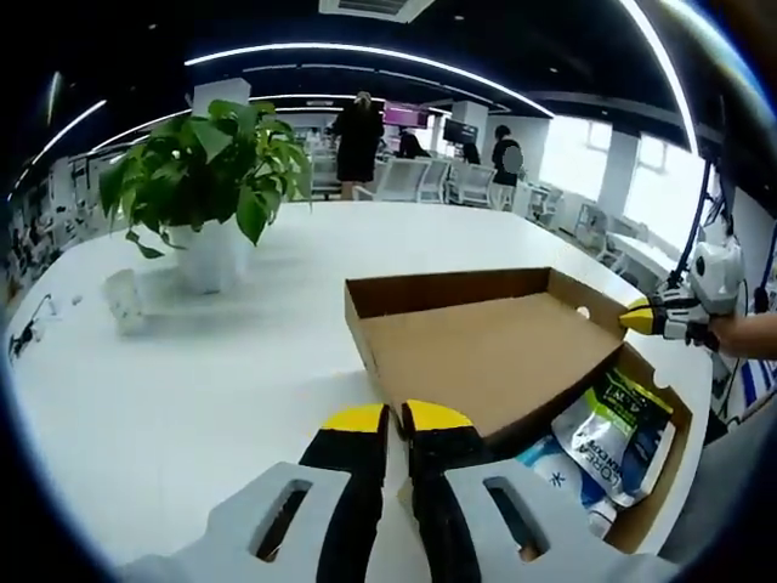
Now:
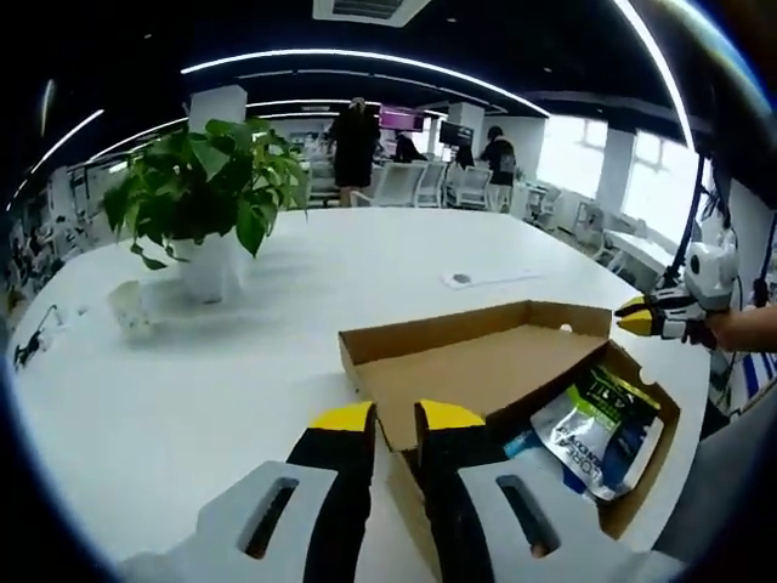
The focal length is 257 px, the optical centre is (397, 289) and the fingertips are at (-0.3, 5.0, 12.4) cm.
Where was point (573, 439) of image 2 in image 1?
[592, 444]
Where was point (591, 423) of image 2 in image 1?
[608, 427]
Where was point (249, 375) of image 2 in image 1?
[250, 372]
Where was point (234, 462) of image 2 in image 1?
[235, 466]
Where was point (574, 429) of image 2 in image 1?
[593, 434]
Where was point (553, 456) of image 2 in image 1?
[573, 462]
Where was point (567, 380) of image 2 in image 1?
[585, 384]
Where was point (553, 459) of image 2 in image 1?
[572, 466]
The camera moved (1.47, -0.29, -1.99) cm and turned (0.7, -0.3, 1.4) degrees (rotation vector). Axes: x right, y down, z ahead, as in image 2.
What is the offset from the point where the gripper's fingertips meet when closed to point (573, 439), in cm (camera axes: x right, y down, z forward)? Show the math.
Same point in image 1: (592, 444)
Lens distortion: too large to triangulate
Estimated depth ≈ 15.7 cm
Right of the camera ≈ 15.5 cm
Down from the camera ≈ 13.2 cm
Offset = (right, down, depth) - fingertips = (15.5, 13.2, 15.7) - (-0.3, 5.0, 12.4) = (15.8, 8.2, 3.3) cm
Is that point where the fingertips would close? no
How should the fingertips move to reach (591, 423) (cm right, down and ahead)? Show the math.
Same point in image 1: (608, 427)
Lens distortion: too large to triangulate
Estimated depth ≈ 16.7 cm
Right of the camera ≈ 18.6 cm
Down from the camera ≈ 12.8 cm
Offset = (right, down, depth) - fingertips = (18.6, 12.8, 16.7) - (-0.3, 5.0, 12.4) = (18.9, 7.8, 4.3) cm
Is that point where the fingertips would close? no
